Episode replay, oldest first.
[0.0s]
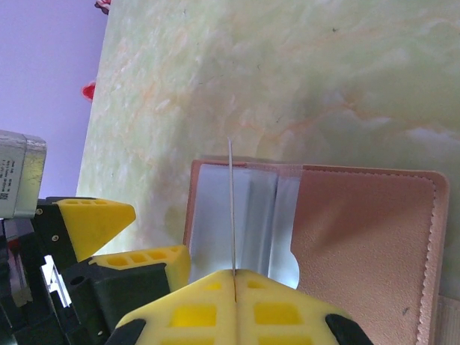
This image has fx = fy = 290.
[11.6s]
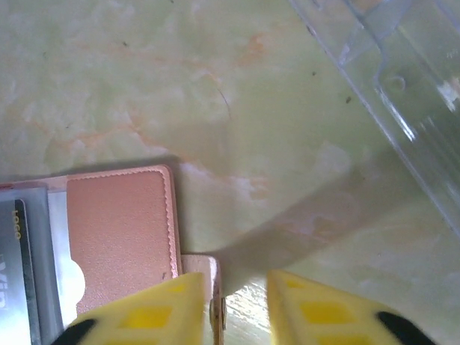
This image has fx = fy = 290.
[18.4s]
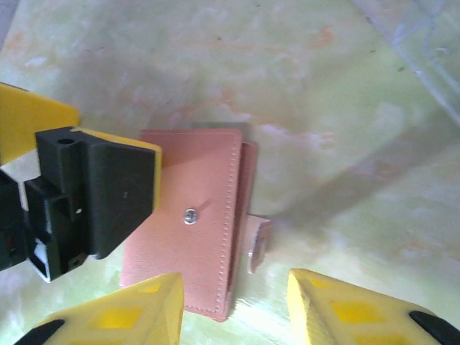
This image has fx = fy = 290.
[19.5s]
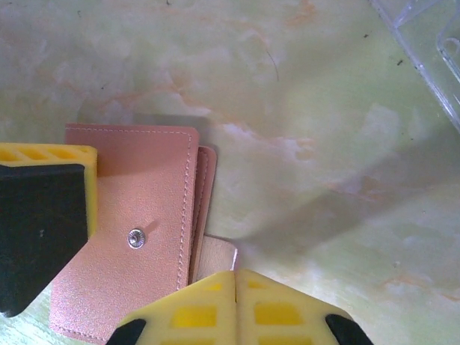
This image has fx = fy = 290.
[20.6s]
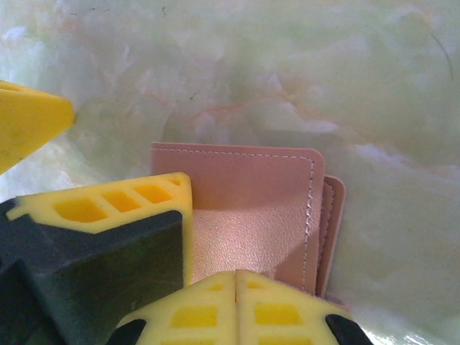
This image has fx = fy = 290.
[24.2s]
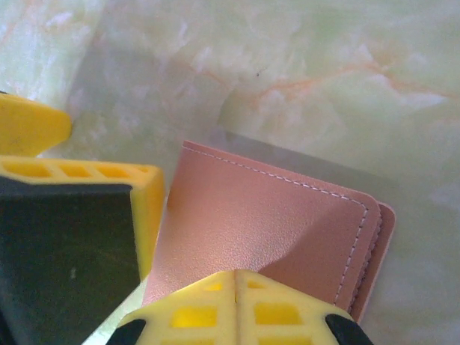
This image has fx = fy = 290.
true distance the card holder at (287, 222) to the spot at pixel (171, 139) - 68 millimetres.
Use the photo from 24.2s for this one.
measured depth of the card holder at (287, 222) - 96 millimetres.
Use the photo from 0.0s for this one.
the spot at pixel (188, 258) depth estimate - 189 millimetres.
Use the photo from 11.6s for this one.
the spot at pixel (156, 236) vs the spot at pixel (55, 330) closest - The spot at pixel (156, 236).
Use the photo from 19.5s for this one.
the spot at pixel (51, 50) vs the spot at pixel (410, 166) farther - The spot at pixel (51, 50).
